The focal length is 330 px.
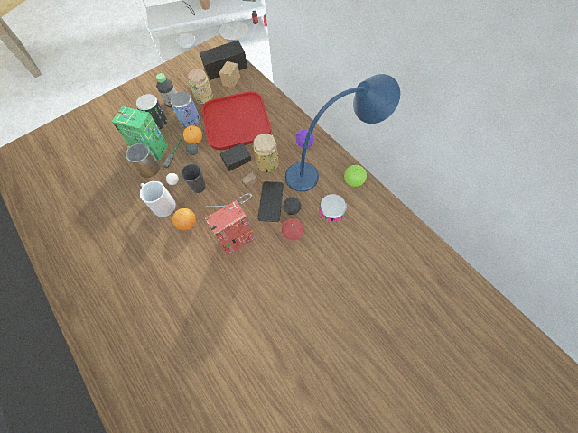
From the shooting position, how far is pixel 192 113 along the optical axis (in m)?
1.194

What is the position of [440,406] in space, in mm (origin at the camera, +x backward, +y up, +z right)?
(-821, -467, 371)

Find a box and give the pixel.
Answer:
(221, 57)

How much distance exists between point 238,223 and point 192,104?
0.541 meters

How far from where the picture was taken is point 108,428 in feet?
2.720

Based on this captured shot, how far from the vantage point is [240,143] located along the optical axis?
1.186m

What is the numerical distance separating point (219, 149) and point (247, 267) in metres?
0.451

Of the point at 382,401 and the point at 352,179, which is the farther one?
the point at 352,179

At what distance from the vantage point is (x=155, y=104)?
1159mm

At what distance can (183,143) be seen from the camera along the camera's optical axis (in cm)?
121.2

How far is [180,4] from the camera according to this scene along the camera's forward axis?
7.853ft

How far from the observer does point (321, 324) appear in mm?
917

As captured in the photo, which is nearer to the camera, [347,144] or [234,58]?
[234,58]

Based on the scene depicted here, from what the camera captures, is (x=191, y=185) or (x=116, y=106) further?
(x=116, y=106)

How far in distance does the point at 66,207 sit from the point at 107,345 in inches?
19.43

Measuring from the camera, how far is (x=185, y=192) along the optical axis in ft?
3.676

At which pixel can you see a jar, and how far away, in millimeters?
[265, 152], 1045 millimeters

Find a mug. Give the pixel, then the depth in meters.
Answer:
[144, 165], 1.095 meters

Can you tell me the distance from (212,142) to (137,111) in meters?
0.259

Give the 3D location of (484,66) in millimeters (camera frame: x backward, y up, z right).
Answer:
(-869, 391, 508)
